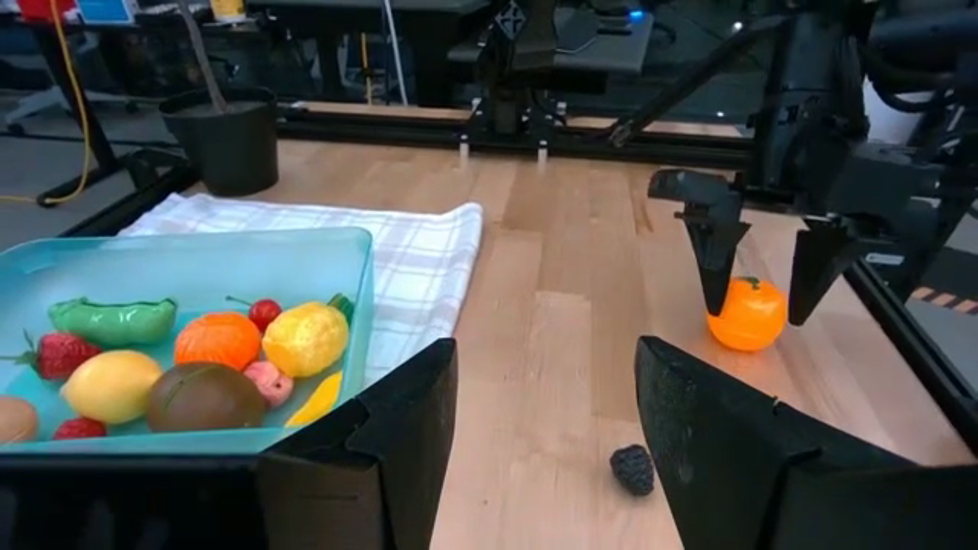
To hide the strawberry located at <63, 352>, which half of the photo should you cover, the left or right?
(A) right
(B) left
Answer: B
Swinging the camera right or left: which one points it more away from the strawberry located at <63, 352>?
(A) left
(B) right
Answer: B
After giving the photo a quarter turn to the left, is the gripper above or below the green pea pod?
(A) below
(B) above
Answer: B
